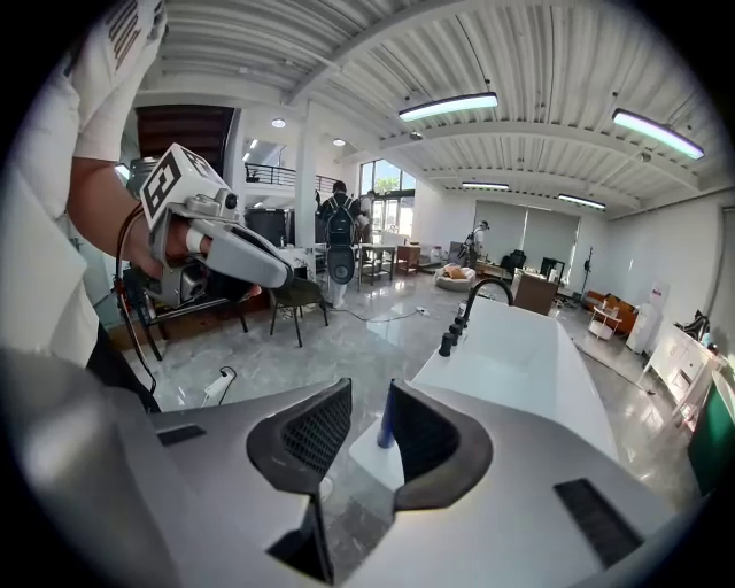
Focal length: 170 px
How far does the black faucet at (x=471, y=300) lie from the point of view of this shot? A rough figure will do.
78cm

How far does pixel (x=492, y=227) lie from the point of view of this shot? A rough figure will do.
477cm

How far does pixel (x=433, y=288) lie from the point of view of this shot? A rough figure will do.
352cm

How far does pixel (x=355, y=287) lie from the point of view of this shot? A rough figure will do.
324cm

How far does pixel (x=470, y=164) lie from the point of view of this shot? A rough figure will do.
321cm

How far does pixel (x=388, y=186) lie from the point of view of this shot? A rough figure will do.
486cm

